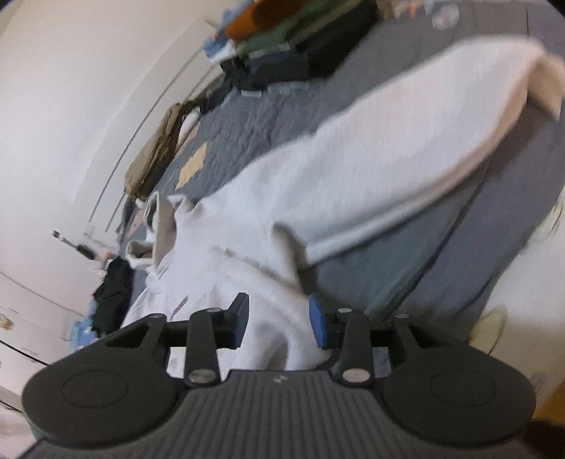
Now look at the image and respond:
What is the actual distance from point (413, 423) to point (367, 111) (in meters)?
0.302

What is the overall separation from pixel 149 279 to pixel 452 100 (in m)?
0.643

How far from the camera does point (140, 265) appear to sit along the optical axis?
0.540 m

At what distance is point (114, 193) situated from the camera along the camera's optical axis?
165.2 centimetres

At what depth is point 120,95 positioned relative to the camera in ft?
4.502

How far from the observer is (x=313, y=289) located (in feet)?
0.853

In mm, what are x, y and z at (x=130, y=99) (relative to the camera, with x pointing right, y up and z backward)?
(-1002, 924, -1390)

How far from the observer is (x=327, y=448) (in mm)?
35

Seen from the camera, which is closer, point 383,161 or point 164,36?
point 383,161

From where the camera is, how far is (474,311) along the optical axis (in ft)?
0.509

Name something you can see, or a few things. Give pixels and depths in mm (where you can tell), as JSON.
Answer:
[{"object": "black garment", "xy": [113, 290], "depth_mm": 793}, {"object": "brown garment", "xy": [152, 159], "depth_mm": 1360}, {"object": "sweatshirt", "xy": [219, 275]}]

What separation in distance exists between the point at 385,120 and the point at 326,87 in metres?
0.248

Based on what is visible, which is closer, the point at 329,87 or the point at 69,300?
the point at 329,87

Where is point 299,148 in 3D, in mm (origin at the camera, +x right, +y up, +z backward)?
(28, 123, -351)

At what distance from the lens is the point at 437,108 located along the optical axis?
0.659 feet

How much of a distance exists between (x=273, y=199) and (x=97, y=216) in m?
1.958

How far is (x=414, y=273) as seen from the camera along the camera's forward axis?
19.4 centimetres

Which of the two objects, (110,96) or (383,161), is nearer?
(383,161)
